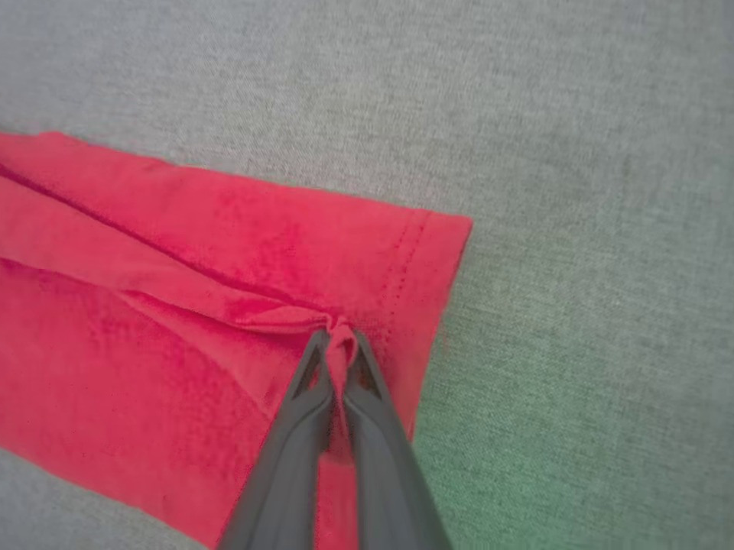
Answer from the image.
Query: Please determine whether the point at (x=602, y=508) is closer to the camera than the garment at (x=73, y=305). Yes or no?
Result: yes
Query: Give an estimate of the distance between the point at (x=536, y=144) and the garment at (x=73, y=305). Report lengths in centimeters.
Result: roughly 18.2 cm
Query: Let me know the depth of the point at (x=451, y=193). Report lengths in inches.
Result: roughly 5.3 in
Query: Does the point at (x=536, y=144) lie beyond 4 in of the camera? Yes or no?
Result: yes
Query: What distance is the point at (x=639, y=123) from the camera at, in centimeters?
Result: roughly 13.5 cm
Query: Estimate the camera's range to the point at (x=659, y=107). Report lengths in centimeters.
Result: roughly 13.6 cm
